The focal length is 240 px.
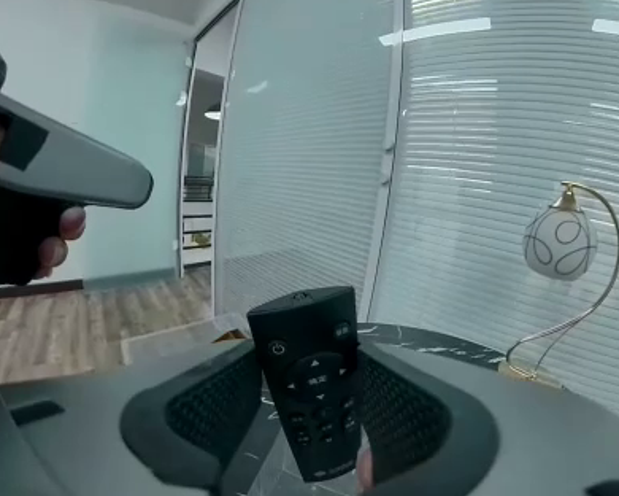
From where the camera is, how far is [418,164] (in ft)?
1.999

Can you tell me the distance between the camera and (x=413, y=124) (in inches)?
23.45

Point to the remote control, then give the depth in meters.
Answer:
(310, 382), 0.091 meters

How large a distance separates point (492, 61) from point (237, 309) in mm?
1653

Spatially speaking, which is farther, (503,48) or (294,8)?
(294,8)

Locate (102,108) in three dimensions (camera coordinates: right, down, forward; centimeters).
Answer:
(-181.9, -116.5, 147.9)

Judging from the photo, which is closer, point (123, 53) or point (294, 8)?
point (294, 8)

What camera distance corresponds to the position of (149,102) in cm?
176.8

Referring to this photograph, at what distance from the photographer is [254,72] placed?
3.589 feet

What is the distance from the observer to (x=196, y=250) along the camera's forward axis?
286.8 cm

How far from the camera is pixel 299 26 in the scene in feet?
2.717

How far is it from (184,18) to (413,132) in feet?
9.077

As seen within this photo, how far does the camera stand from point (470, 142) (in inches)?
19.72

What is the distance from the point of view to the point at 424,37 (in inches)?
19.98

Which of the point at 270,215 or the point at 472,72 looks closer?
the point at 472,72

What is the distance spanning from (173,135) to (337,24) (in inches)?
78.82

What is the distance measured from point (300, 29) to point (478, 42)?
782mm

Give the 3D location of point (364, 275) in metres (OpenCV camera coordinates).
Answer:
(0.183, 0.095, 0.787)
